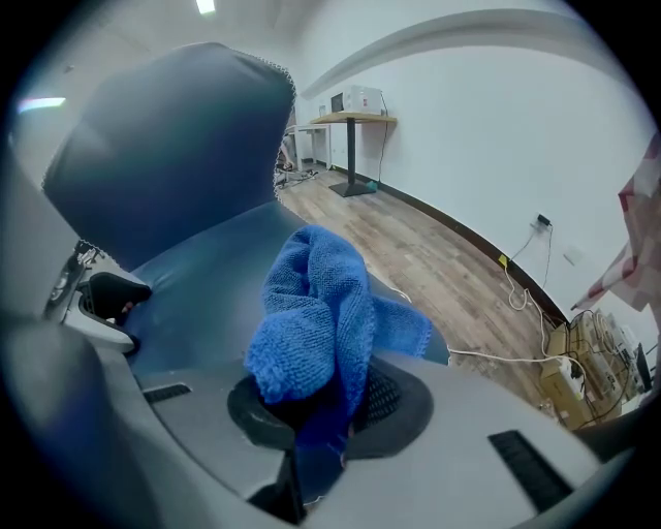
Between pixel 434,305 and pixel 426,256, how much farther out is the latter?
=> Approx. 218 mm
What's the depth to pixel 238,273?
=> Approx. 171 mm
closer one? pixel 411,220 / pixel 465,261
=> Pixel 465,261
